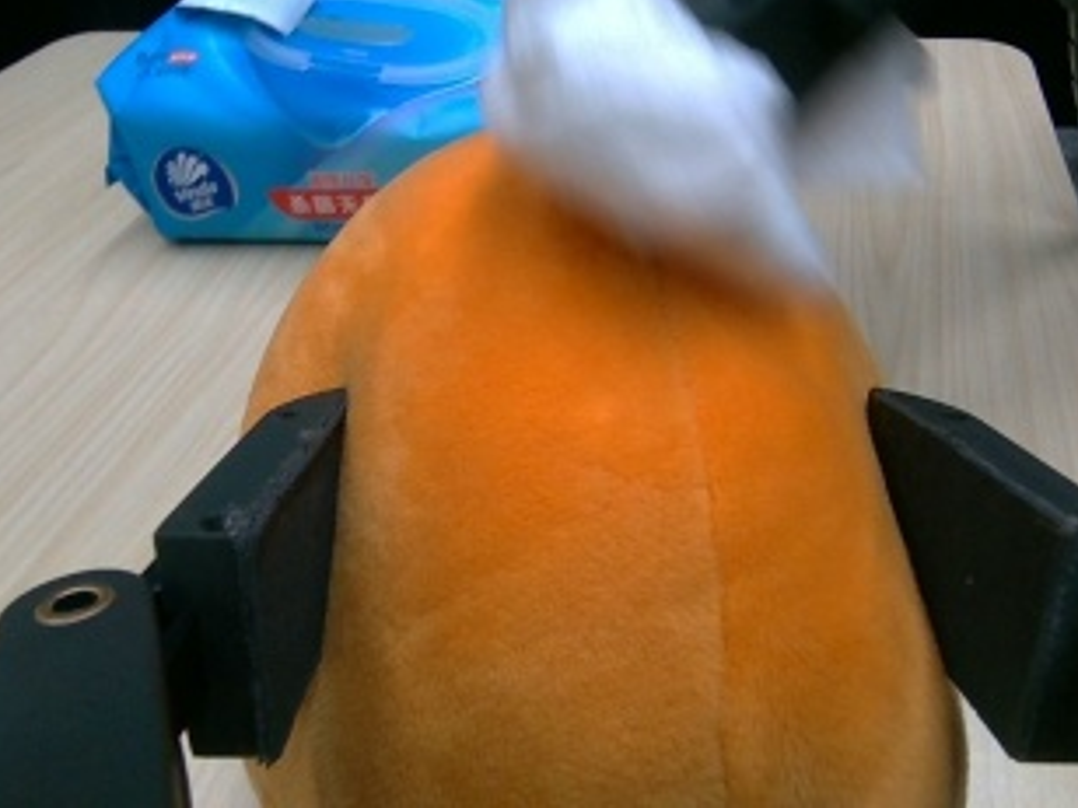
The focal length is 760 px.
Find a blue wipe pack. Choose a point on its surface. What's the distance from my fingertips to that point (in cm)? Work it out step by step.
Where the fingertips would meet: at (607, 438), depth ≈ 11.4 cm
Blue wipe pack: at (271, 124), depth ≈ 26.6 cm
Forward = object depth - fingertip depth = 26.6 - 11.4 = 15.2 cm
Right of the fingertips ≈ -10.5 cm
Down from the fingertips ≈ -10.1 cm
Distance = sqrt(forward^2 + right^2 + down^2) = sqrt(15.2^2 + (-10.5)^2 + (-10.1)^2) = 21.1 cm
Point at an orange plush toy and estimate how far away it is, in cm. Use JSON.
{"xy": [628, 624], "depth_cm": 6.6}
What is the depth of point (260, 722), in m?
0.07
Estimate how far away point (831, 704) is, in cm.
6.5
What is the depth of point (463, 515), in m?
0.07
